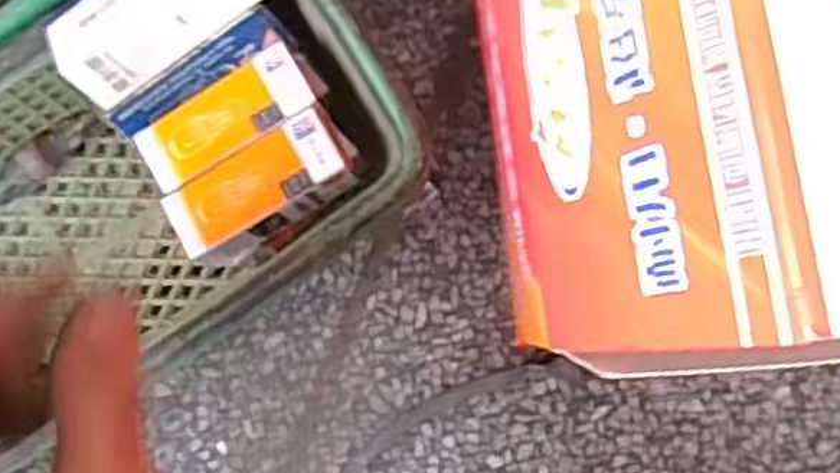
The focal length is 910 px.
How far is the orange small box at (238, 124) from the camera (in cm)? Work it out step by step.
Endpoints: (147, 168), (310, 68)
Physical size ~ 6.9 cm
Size in the image = sqrt((310 - 147)**2 + (168 - 68)**2) = 191 px
Depth = focal length * physical size / size in the image = 910 * 6.9 / 191 = 32.9 cm
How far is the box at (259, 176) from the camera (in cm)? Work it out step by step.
Endpoints: (180, 244), (348, 139)
Physical size ~ 7.2 cm
Size in the image = sqrt((348 - 180)**2 + (244 - 139)**2) = 198 px
Depth = focal length * physical size / size in the image = 910 * 7.2 / 198 = 33.1 cm
